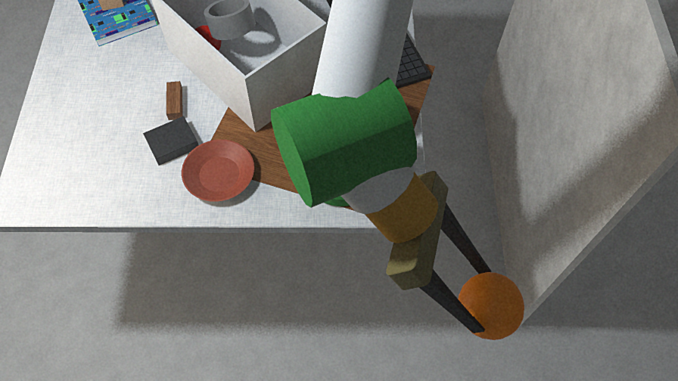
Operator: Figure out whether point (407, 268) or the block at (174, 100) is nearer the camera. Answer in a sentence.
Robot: Checking the block at (174, 100) against point (407, 268), the one with less depth is point (407, 268).
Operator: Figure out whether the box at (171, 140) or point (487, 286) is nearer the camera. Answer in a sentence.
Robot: Checking point (487, 286) against the box at (171, 140), the one with less depth is point (487, 286).
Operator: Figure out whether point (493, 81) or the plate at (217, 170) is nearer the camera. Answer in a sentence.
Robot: Checking the plate at (217, 170) against point (493, 81), the one with less depth is the plate at (217, 170).
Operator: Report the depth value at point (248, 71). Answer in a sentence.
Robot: From the viewpoint of this photo, point (248, 71) is 1.3 m away.
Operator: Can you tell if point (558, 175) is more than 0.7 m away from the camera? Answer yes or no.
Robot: Yes.
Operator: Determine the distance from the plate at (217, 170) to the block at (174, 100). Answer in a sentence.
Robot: The plate at (217, 170) and the block at (174, 100) sit about 0.2 m from each other.
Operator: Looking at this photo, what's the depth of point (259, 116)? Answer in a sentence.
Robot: From the look of it, point (259, 116) is 1.2 m from the camera.
